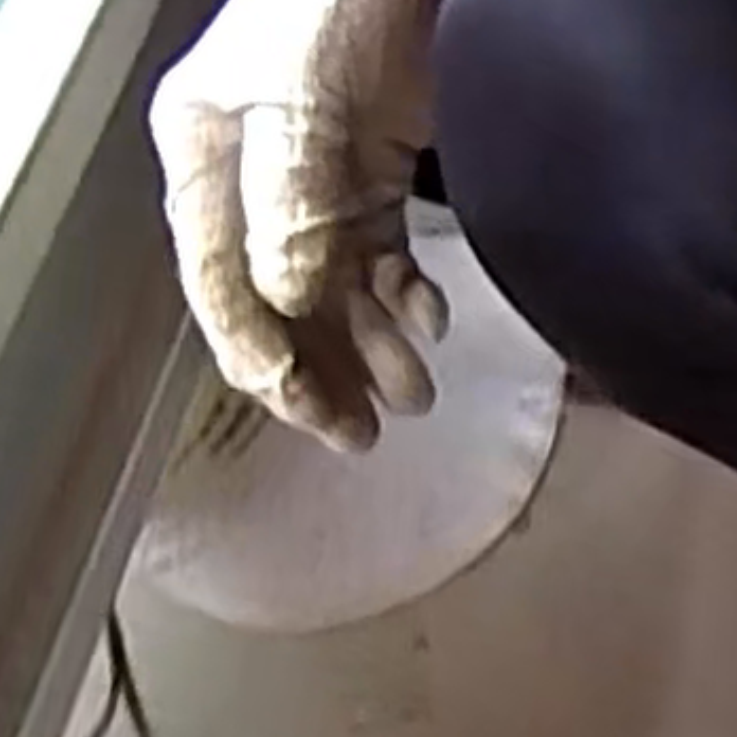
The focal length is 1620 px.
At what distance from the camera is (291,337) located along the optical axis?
39.4 cm

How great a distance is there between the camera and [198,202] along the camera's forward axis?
400 mm

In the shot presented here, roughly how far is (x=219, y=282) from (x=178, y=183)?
0.029m

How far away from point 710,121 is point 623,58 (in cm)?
2.1

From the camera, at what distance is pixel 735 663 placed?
2.380 ft

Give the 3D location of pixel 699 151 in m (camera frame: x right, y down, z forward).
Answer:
(0.063, -0.041, 0.303)

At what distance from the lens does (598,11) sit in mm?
313

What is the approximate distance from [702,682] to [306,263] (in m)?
0.425

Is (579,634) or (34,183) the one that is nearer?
(34,183)

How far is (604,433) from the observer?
2.630ft

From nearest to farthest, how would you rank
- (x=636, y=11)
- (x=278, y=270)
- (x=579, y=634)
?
(x=636, y=11) < (x=278, y=270) < (x=579, y=634)

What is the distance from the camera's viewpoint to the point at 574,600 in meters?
0.765

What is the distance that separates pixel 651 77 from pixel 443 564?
50.2cm

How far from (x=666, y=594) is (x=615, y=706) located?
59 millimetres

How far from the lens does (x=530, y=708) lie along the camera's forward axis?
0.741 meters

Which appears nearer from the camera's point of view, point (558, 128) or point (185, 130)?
point (558, 128)

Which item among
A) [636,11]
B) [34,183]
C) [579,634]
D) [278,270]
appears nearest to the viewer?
[636,11]

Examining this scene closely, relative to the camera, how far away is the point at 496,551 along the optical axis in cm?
78.9

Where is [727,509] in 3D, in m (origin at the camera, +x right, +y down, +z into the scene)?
(0.170, 0.067, 0.760)

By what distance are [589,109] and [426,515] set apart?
0.477m

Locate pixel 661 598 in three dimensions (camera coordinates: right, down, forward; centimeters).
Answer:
(13.7, 10.8, 75.5)

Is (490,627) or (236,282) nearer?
(236,282)

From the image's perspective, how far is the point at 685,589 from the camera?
0.753 meters
